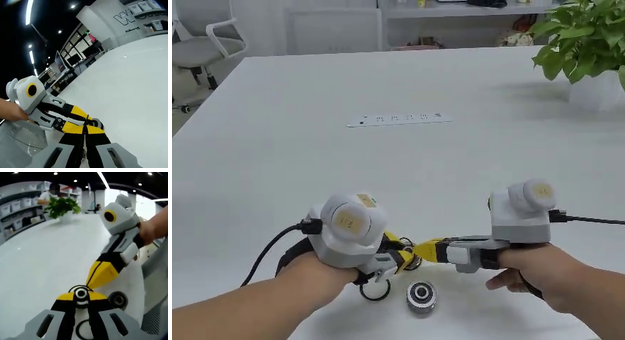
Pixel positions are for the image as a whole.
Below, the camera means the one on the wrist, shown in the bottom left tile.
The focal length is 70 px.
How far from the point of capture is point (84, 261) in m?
0.219

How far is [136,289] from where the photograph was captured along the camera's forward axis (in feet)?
0.433

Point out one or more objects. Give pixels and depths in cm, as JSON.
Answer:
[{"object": "small metal wheel", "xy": [81, 293], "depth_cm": 12.1}]

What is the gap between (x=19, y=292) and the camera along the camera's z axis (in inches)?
4.78

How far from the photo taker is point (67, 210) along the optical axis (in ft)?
1.907

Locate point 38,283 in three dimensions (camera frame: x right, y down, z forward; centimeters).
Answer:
(-11.4, 6.8, 15.4)

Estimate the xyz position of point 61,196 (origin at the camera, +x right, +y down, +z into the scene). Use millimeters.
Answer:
(-907, -2588, 2357)

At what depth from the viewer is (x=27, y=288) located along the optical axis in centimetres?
13.7

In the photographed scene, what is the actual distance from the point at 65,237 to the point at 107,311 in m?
0.378

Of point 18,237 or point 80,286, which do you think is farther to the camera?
point 18,237

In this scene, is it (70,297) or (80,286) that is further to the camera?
(80,286)

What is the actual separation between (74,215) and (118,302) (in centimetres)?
135.6

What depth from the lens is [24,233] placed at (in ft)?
2.014

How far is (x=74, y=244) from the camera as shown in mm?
301

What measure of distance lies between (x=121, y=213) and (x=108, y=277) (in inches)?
4.34

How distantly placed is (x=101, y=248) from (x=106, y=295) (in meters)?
0.179

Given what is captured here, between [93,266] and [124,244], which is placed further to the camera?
[93,266]

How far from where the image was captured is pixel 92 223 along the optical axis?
61.0cm
